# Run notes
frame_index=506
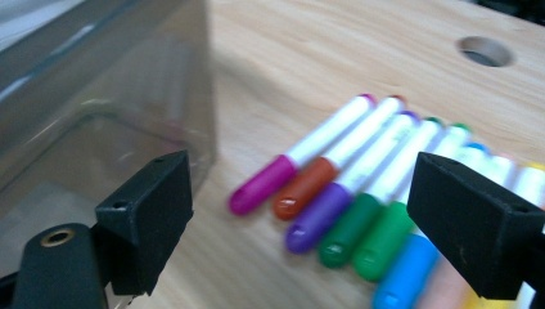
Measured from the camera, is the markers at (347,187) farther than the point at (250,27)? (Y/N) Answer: N.
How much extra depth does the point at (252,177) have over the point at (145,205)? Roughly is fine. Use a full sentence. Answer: Along the optical axis, the point at (252,177) lies beyond the point at (145,205) by 4 inches.
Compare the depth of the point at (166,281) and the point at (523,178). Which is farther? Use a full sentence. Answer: Comparing how far the point at (166,281) and the point at (523,178) are from the camera, the farther is the point at (523,178).
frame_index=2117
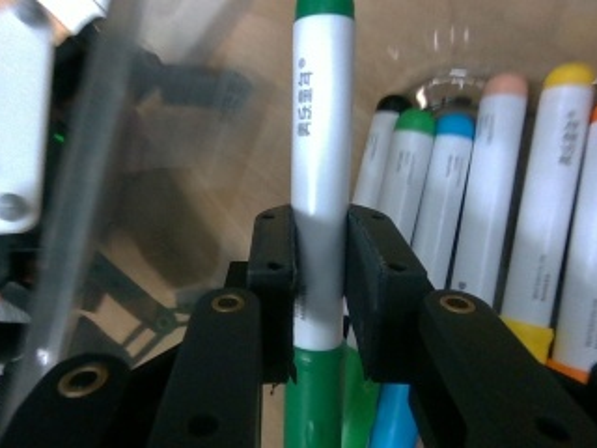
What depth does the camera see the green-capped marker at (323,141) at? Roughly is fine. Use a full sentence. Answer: The distance between the camera and the green-capped marker at (323,141) comes out to 4 inches.
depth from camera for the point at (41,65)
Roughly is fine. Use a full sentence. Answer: The range from the camera to the point at (41,65) is 4 inches.
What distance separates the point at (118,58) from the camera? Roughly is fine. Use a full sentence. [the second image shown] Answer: The point at (118,58) sits 7 inches from the camera.
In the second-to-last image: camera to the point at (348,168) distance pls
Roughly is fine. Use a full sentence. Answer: In camera coordinates, the point at (348,168) has a depth of 7 inches.
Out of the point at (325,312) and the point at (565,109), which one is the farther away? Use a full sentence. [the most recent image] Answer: Ranking the point at (325,312) and the point at (565,109) by depth, the farther comes out as the point at (565,109).
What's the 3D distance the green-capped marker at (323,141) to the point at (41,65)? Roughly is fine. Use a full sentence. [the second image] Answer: Between the green-capped marker at (323,141) and the point at (41,65), the distance is 3 inches.
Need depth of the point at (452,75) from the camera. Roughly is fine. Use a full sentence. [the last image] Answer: The point at (452,75) has a depth from the camera of 7 inches.
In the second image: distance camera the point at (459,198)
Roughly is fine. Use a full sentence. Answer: The picture puts the point at (459,198) at a depth of 6 inches.
